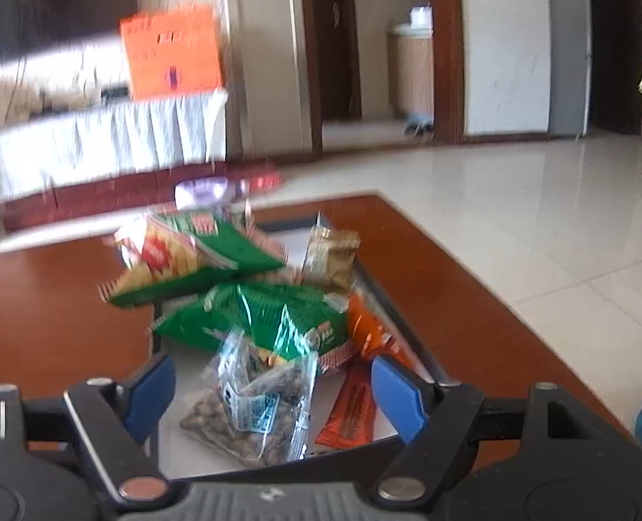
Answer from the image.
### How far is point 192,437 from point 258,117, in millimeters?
I'd say 2245 mm.

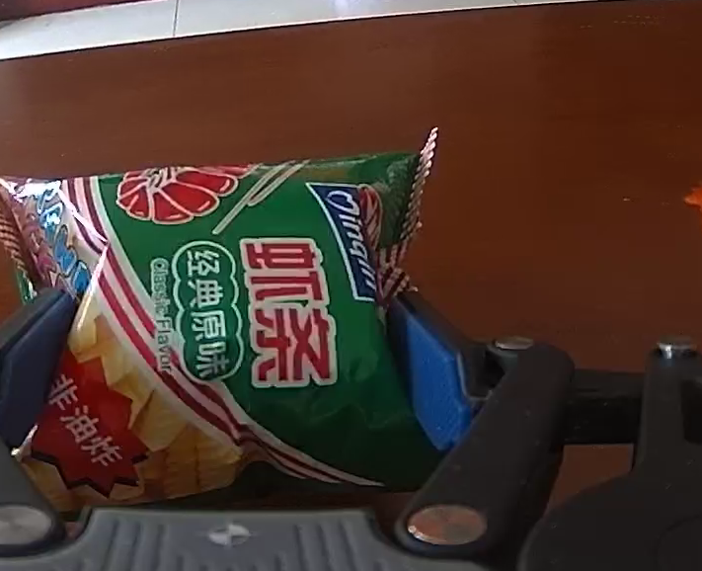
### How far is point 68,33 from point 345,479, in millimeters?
I'd say 1780 mm.

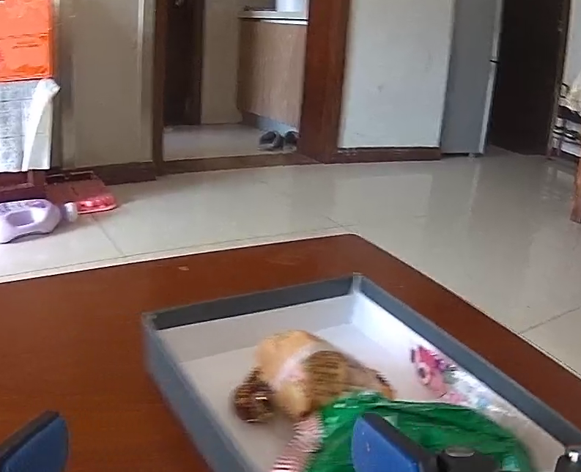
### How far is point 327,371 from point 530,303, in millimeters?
I'd say 1536 mm.

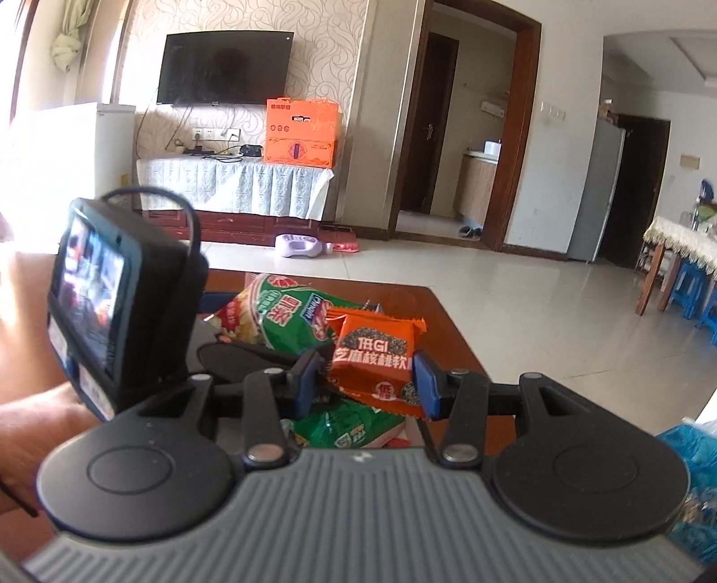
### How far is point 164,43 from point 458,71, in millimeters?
I'd say 3050 mm.

